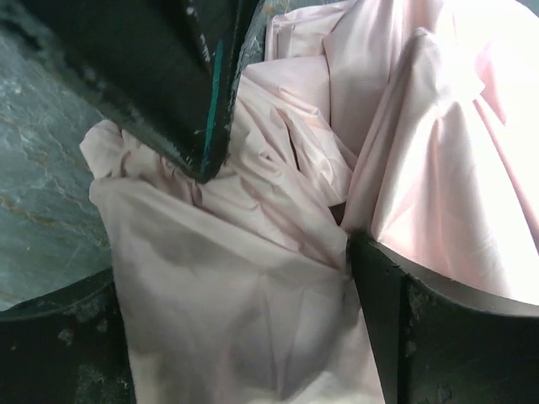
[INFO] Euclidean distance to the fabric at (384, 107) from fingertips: 3 inches
